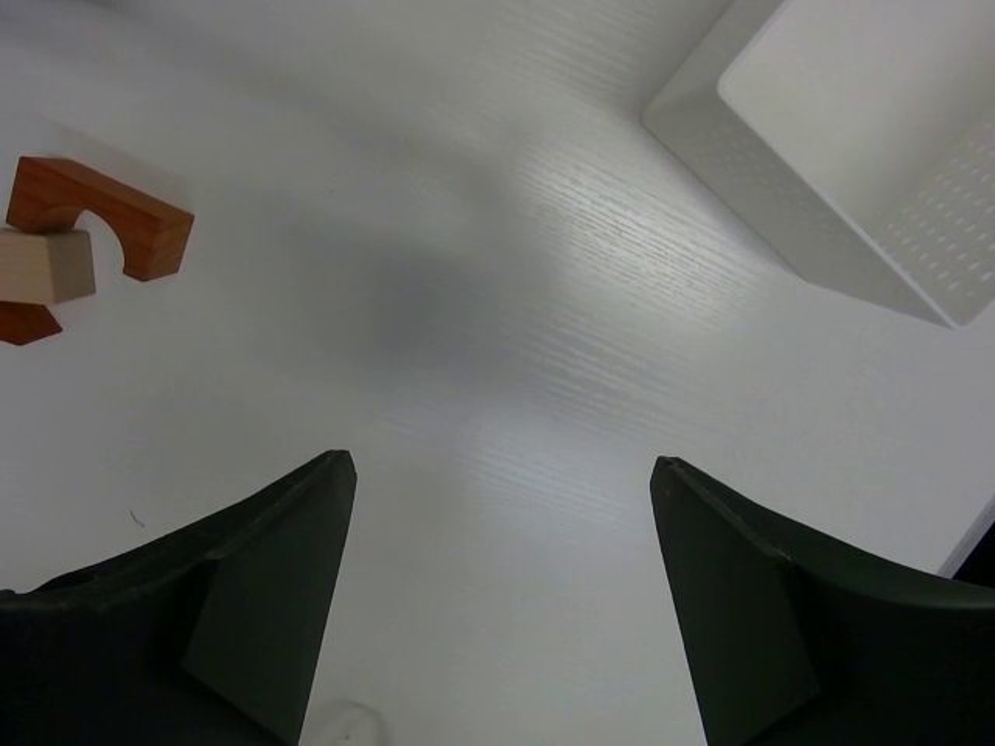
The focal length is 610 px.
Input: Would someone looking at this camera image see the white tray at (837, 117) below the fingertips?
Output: No.
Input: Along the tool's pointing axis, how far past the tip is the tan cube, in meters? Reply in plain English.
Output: Projected onto the approach axis, the distance from the fingertips to the tan cube comes to 0.126 m.
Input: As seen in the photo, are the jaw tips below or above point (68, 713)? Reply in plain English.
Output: The jaw tips appear above point (68, 713) in the photo.
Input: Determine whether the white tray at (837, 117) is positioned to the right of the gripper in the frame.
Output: yes
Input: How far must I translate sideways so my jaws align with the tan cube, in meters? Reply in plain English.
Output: In the left-right direction, the tan cube is displaced from the claw by 0.193 m to the left.
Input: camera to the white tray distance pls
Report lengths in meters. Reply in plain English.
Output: From the viewpoint of this photo, the white tray is 0.272 m away.
